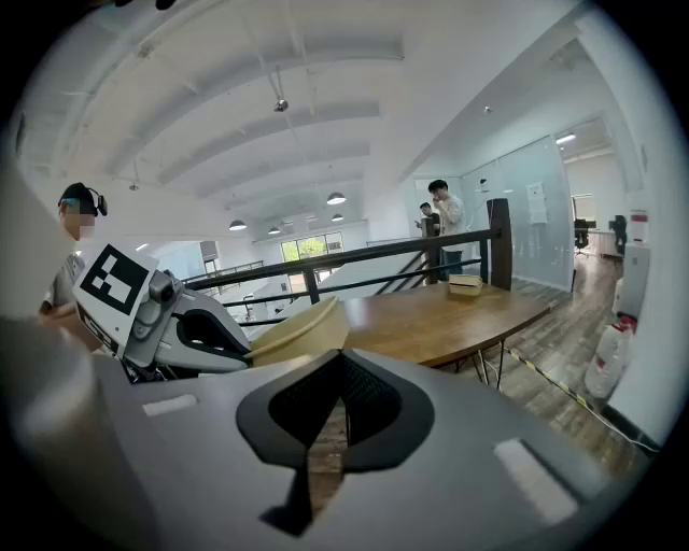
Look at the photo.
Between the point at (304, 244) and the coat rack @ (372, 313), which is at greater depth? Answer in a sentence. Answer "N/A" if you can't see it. N/A
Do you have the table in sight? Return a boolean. True
